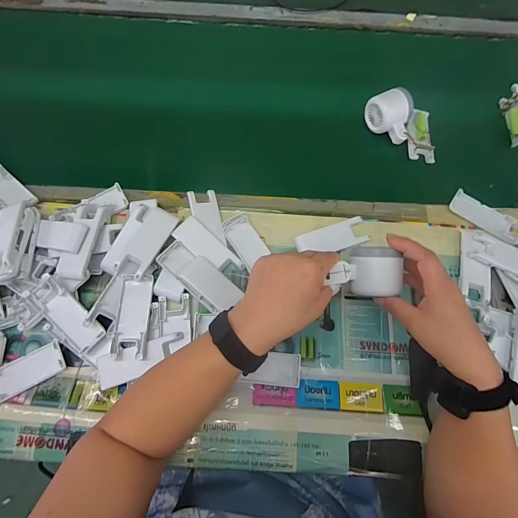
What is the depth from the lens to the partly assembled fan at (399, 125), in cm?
51.6
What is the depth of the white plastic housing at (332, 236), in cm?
45.1
